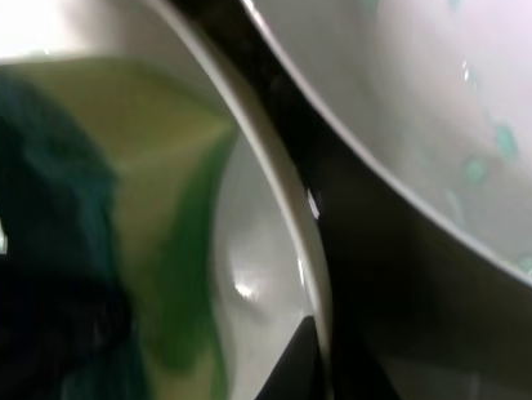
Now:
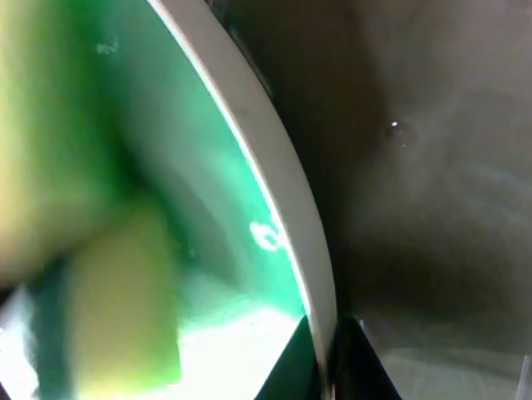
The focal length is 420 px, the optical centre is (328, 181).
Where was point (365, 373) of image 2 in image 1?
on the gripper
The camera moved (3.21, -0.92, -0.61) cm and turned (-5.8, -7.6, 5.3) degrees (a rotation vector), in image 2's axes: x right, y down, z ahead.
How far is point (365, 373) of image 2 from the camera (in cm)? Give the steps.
Same point in image 1: it moves with the camera, so can't triangulate
Depth by eye ≈ 6.6 cm
